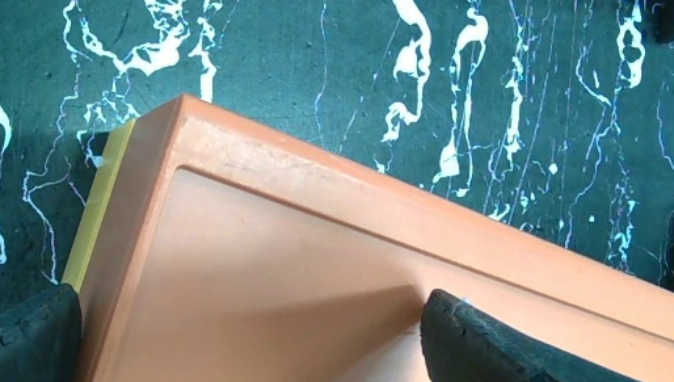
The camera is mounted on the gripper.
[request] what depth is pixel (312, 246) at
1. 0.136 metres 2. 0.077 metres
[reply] 1.
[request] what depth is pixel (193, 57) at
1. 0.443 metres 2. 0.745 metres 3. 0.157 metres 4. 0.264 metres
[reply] 4.
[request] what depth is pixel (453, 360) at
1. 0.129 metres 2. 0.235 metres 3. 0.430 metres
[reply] 1.
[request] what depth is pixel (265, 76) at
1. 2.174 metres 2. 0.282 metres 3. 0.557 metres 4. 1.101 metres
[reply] 2.
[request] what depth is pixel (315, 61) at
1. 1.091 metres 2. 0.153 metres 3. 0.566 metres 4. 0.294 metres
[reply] 4.
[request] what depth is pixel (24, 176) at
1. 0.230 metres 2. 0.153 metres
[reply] 1.
